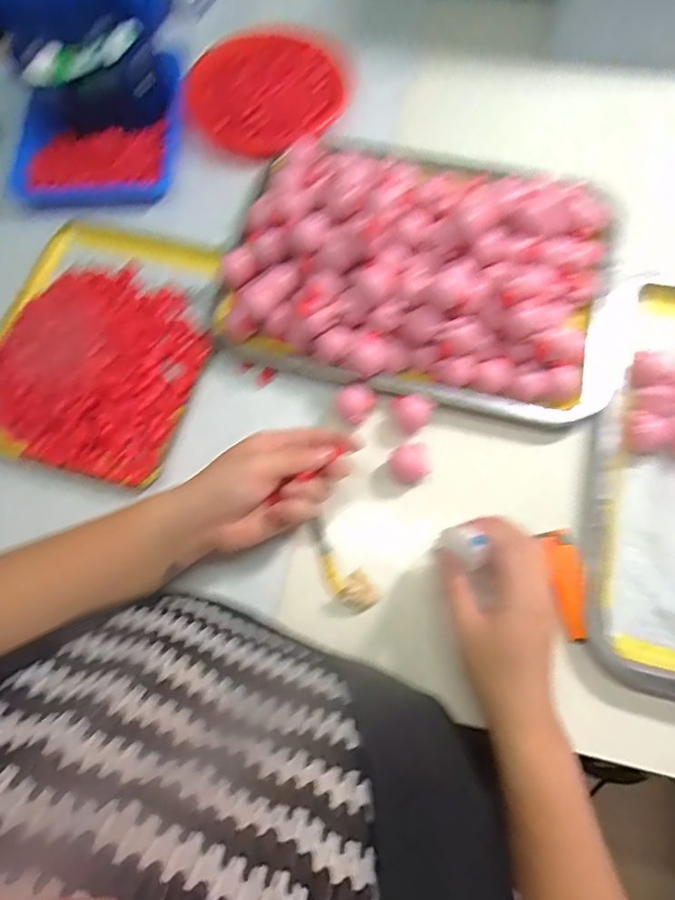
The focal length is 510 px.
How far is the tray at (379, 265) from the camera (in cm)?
45.5
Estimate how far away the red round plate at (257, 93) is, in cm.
56.1
